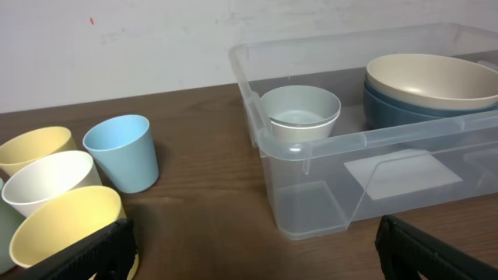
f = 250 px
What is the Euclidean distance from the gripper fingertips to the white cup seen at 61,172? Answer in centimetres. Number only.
28.4

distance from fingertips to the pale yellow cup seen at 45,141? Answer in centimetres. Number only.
34.8

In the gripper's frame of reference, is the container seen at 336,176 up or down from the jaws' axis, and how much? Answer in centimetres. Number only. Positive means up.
-4.7

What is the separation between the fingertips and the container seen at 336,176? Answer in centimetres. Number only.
13.6

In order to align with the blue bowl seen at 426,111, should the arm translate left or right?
right

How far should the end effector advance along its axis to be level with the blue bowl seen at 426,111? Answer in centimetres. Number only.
21.8

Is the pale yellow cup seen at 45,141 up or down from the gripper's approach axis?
down

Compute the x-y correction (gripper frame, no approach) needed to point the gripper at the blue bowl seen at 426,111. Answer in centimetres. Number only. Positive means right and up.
(21.3, -3.0)

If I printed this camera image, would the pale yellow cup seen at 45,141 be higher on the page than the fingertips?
yes

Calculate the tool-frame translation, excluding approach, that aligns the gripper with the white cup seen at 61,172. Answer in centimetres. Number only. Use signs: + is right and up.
(-21.4, -8.4)

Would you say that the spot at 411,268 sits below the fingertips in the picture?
yes

